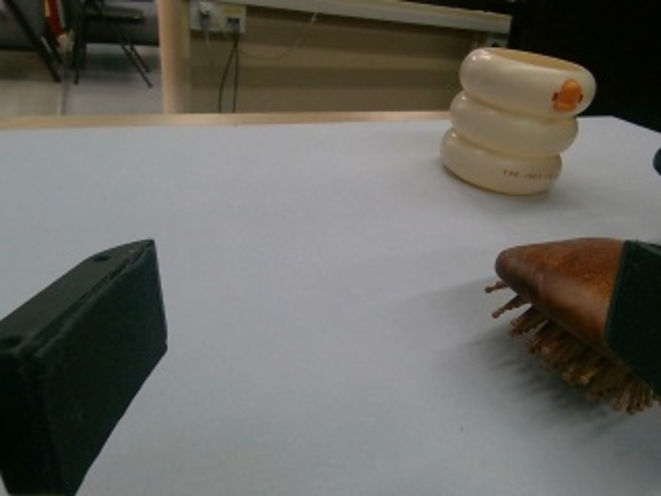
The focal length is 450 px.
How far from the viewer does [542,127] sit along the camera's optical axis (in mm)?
331

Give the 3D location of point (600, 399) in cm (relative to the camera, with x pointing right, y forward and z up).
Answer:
(11.5, 18.8, -6.5)

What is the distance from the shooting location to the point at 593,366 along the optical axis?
6.92 inches

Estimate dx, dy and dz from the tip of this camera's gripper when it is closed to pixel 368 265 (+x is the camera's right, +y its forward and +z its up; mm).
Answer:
(11, 141, -2)

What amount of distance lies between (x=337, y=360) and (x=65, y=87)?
10.563 ft

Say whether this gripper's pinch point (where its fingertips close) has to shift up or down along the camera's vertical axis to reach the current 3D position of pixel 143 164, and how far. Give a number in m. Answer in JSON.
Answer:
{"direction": "up", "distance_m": 0.069}

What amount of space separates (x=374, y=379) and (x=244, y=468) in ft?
0.205

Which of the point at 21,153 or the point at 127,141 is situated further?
the point at 127,141

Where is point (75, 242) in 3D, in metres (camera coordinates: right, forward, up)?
(-0.134, 0.236, 0.003)

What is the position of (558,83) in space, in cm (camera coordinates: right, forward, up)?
(16.2, 31.4, 11.6)

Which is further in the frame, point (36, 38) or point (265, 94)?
point (36, 38)

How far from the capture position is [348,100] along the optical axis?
5.665 feet

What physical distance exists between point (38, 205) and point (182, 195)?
0.267 feet

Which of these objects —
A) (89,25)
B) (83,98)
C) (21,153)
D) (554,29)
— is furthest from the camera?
(89,25)

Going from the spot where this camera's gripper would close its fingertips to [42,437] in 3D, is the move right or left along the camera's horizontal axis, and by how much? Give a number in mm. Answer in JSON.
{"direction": "left", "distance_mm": 48}

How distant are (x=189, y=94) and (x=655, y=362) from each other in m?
1.625

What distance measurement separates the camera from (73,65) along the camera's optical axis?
314.3cm

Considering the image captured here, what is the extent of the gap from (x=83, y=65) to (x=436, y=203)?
3.662m

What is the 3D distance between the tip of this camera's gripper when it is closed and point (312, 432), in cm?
7.5

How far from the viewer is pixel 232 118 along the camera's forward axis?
0.499 meters

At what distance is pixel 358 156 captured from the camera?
400 millimetres

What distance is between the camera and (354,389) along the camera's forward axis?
0.178 metres

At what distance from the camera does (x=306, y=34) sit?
5.069 ft

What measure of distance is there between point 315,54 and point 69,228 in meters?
1.509

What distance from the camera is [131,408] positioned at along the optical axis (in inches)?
6.16

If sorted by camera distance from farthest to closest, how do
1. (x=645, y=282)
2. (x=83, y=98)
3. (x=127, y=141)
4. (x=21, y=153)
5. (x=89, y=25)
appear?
(x=89, y=25) > (x=83, y=98) > (x=127, y=141) > (x=21, y=153) > (x=645, y=282)

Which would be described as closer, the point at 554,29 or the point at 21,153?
the point at 21,153
